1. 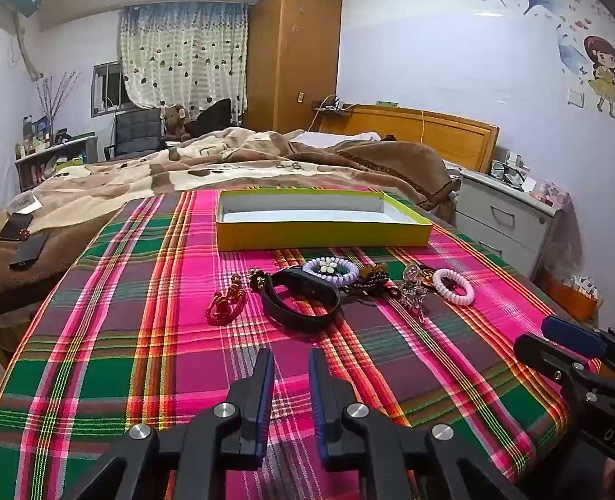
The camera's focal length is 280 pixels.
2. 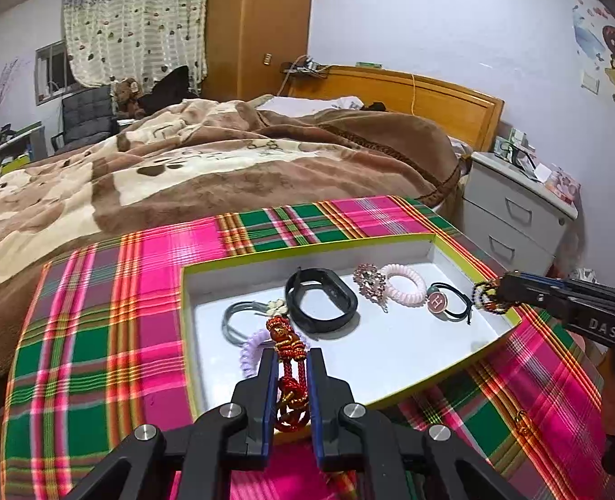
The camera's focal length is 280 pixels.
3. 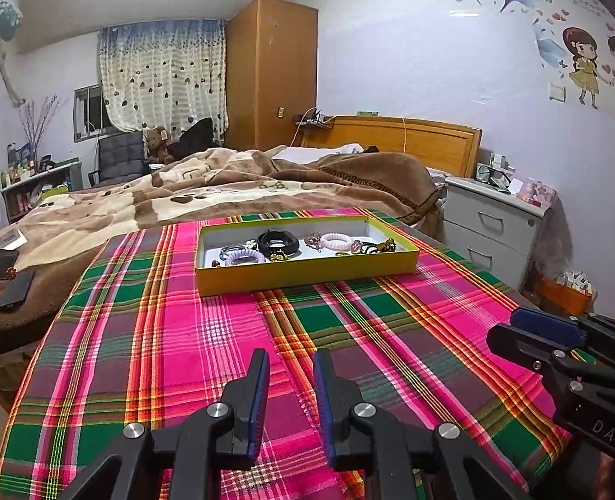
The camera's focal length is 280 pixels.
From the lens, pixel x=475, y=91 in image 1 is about 115.6 cm away.
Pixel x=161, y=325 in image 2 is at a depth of 20.2 cm.
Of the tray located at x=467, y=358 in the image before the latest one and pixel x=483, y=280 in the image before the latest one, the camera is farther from pixel x=483, y=280 in the image before the latest one.
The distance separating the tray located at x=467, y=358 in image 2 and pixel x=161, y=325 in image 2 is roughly 24.2 cm.
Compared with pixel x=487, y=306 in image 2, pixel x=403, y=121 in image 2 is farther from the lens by 66.0 cm.
